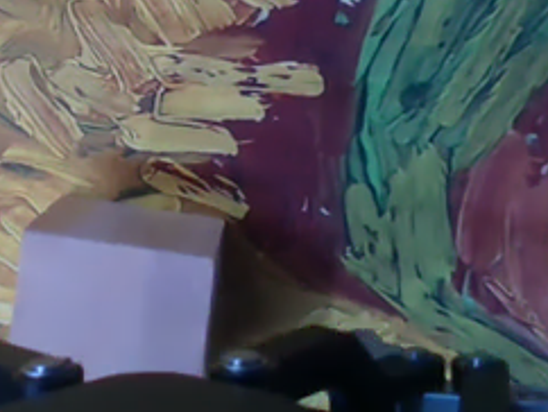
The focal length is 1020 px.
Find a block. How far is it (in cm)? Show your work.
Location: (118, 259)
Edge pixels: (19, 280), (210, 303)
Size in pixels = sqrt((210 - 19)**2 + (303 - 280)**2) = 192 px
Real size ~ 5.7 cm
Distance from the camera = focal length * real size / size in pixels = 1020 * 5.7 / 192 = 30.3 cm
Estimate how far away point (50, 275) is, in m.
0.30
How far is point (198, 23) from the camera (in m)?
0.36
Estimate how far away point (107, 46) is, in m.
0.36
